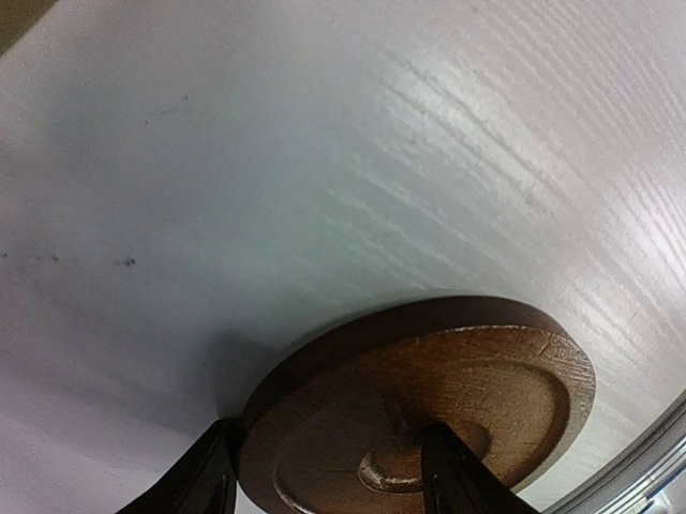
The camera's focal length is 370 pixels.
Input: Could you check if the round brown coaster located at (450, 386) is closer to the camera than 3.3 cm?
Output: No
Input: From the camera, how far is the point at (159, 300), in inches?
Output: Approx. 3 in
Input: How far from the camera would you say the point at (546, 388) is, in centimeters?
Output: Approx. 8 cm
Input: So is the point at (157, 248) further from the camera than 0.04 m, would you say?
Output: Yes
